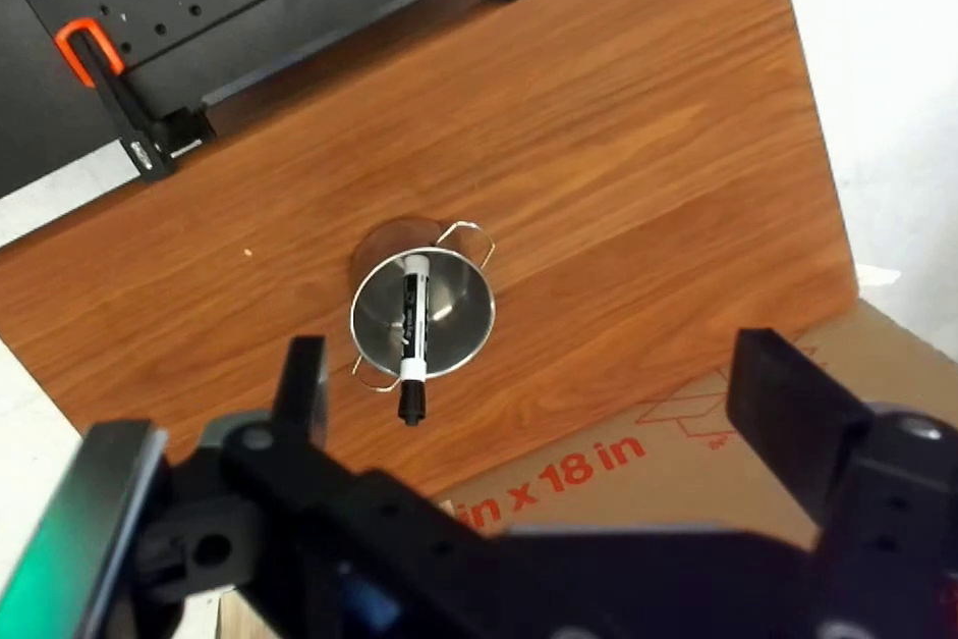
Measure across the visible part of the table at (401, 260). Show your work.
Real size: about 59.8 cm
Endpoints: (60, 411), (809, 80)
Apparent size = sqrt((809 - 60)^2 + (411 - 80)^2) = 819 px
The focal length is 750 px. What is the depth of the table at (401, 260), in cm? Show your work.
Depth = focal length * real size / apparent size = 750 * 59.8 / 819 = 54.8 cm
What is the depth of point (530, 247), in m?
0.554
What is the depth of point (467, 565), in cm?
8.3
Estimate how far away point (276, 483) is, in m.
0.104
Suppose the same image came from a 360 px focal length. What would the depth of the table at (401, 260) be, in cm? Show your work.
Depth = focal length * real size / apparent size = 360 * 59.8 / 819 = 26.3 cm
